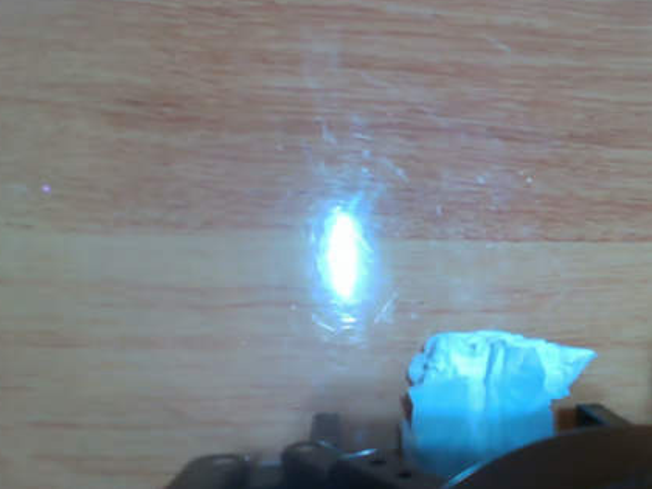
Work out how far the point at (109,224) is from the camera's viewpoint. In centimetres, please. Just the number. 23.3
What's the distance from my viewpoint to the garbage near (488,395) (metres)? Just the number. 0.200
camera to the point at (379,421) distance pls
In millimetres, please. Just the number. 220
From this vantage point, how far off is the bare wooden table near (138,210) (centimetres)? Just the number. 23.3
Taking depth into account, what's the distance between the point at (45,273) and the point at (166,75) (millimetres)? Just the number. 77
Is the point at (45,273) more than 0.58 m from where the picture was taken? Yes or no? no
